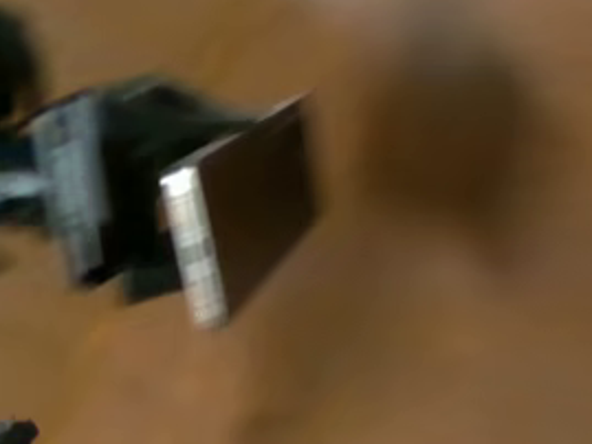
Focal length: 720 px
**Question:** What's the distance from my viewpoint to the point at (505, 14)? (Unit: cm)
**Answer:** 45.4cm.

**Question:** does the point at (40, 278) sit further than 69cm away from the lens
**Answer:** Yep.

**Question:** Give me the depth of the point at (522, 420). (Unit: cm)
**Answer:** 32.6cm.

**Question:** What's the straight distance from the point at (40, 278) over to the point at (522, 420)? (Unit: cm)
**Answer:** 79.7cm.

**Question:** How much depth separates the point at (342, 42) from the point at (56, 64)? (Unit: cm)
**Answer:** 26.9cm.

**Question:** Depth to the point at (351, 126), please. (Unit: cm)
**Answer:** 58.3cm.

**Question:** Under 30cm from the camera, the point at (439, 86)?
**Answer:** Nope.

